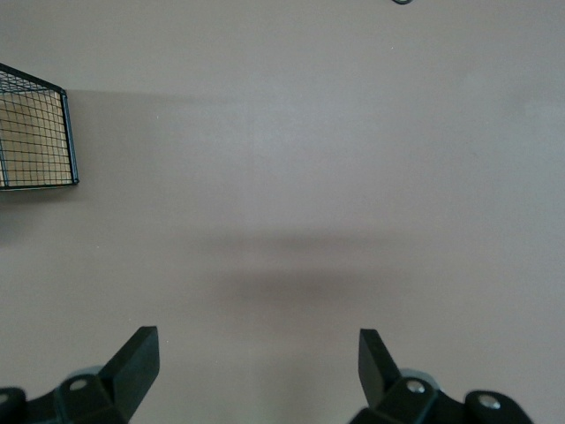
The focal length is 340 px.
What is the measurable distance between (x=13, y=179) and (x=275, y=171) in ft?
1.362

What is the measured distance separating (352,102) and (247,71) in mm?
177

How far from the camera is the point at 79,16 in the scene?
0.539 metres

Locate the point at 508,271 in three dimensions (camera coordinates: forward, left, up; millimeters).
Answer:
(589, -389, -101)

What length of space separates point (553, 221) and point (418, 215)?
23.3cm

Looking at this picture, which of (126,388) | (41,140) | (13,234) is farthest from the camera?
(13,234)

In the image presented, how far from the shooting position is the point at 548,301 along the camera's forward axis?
595mm

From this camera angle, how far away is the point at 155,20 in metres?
0.540

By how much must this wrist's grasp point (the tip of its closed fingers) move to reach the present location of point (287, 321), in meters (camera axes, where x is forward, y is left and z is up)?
(0.437, -0.015, -0.131)

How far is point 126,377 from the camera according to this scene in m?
0.119

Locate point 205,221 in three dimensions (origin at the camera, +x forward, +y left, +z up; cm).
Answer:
(57.9, 13.5, -1.3)

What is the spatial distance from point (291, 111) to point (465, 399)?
0.510 m

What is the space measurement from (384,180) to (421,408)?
0.504 metres

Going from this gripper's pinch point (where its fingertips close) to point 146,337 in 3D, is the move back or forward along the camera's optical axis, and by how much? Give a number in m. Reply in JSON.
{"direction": "back", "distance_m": 0.027}

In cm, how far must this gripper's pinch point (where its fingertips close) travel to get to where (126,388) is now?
6.3

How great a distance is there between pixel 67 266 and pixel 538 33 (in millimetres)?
870

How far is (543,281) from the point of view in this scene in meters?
0.591

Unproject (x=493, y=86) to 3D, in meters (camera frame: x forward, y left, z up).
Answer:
(0.550, -0.340, 0.207)

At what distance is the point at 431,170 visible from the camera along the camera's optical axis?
22.35 inches

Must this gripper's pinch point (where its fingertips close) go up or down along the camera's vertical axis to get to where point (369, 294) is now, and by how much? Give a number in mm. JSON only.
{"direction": "down", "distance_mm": 82}

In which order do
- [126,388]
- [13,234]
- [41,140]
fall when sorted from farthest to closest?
[13,234] → [41,140] → [126,388]

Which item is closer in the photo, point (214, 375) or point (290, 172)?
point (290, 172)

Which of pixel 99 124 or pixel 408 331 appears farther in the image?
pixel 408 331

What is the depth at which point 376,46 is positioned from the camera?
1.785ft

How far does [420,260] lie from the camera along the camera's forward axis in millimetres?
587

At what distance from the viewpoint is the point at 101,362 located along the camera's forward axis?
2.004 ft
